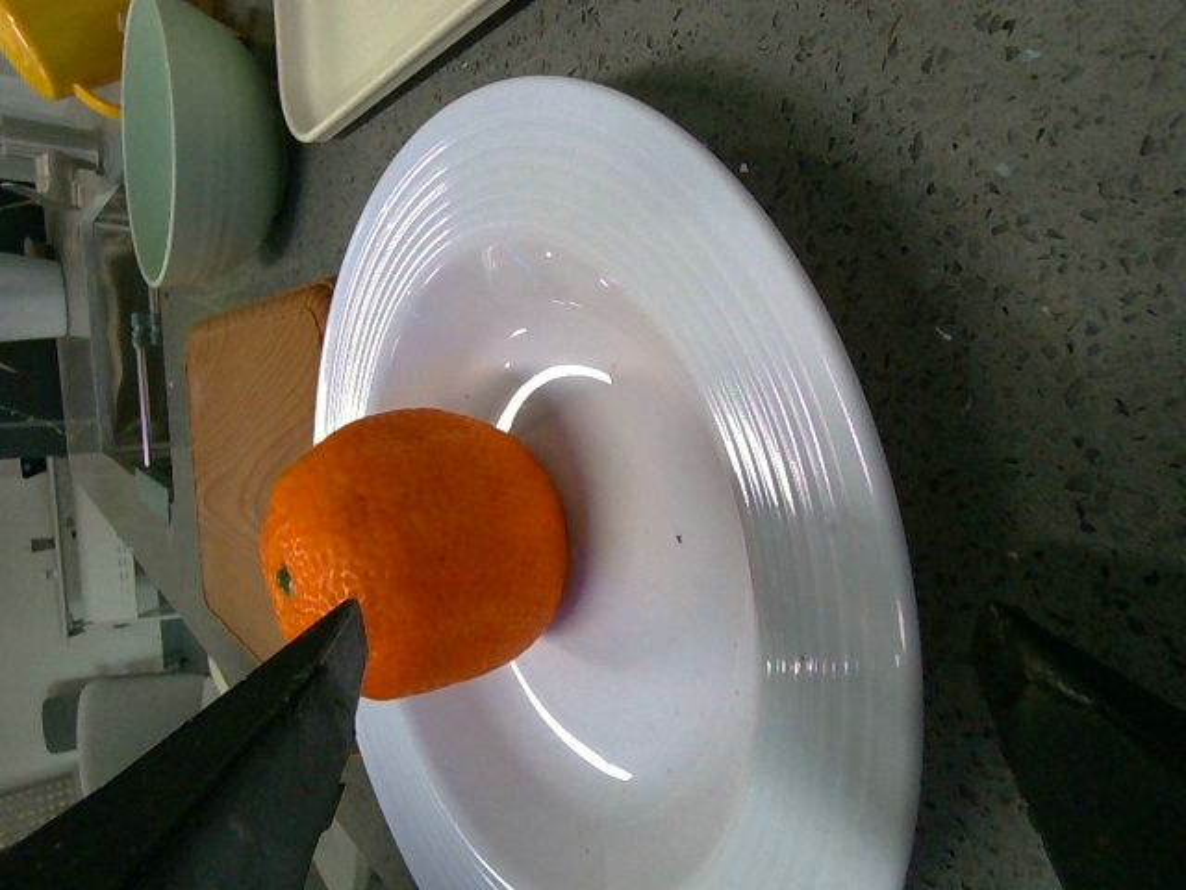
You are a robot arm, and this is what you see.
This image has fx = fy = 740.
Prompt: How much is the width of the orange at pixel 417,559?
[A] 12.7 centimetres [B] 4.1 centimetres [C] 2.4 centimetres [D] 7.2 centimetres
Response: [D]

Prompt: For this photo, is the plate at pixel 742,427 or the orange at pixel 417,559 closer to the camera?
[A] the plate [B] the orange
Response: [A]

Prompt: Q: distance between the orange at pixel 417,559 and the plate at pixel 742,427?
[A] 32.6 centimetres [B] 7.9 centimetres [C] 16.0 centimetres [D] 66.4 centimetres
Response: [B]

